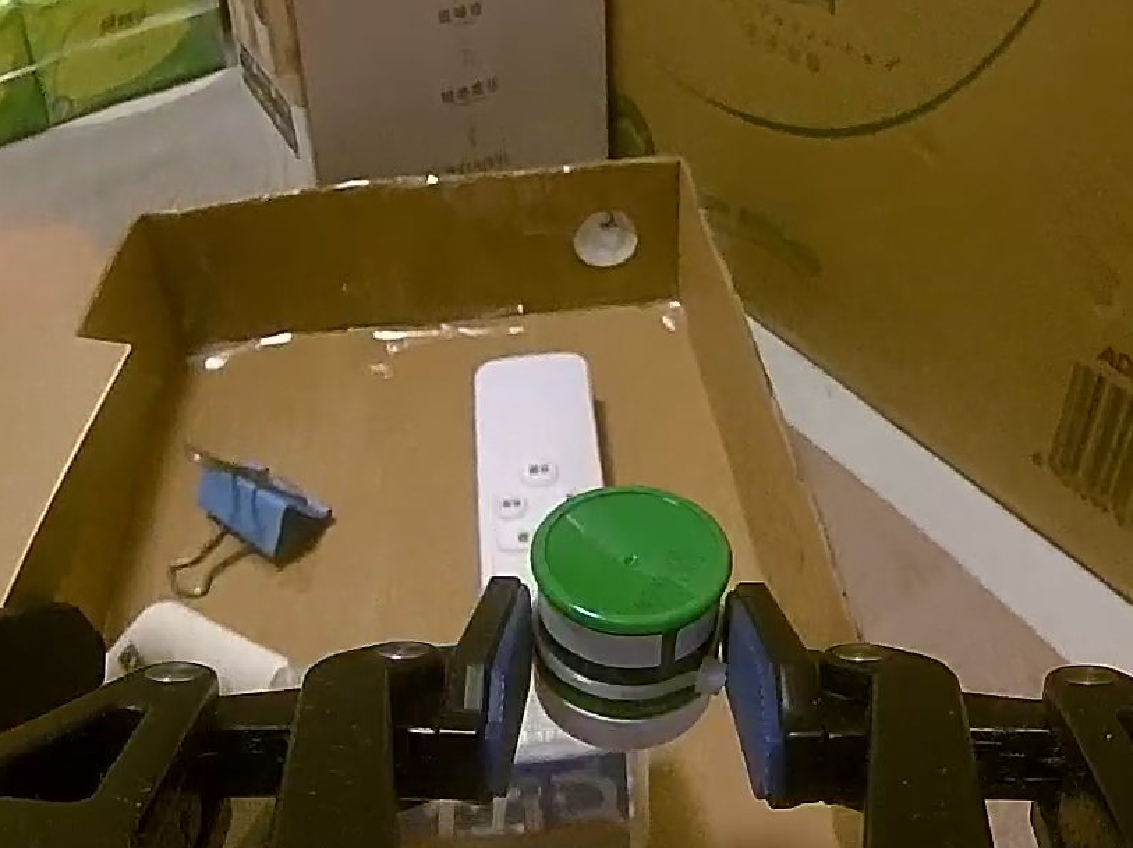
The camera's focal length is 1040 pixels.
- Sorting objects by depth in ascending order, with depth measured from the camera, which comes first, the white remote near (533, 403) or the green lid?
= the green lid
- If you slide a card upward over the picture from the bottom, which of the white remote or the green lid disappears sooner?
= the green lid
